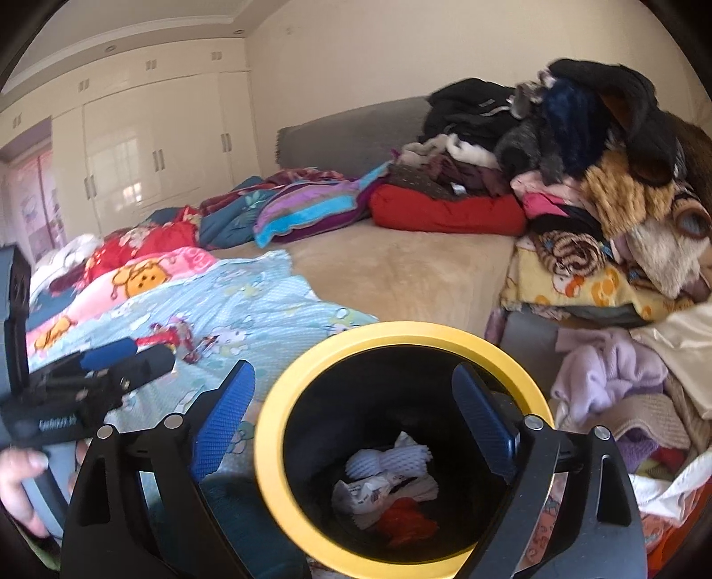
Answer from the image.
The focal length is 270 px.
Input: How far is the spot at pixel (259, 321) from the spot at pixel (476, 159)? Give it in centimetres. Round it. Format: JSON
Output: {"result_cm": 83}
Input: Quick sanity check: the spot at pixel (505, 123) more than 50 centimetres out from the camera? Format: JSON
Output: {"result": true}
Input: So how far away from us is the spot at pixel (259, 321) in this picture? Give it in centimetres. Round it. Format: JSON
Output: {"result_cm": 44}
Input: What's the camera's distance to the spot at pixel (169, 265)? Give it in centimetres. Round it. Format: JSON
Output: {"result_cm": 66}
